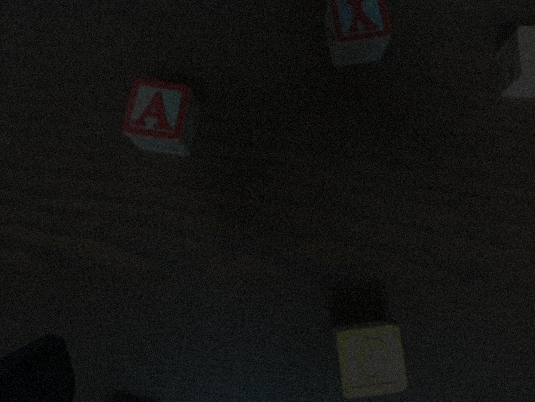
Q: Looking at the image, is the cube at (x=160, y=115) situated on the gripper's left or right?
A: left
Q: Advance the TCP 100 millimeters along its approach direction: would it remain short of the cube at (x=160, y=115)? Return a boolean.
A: true
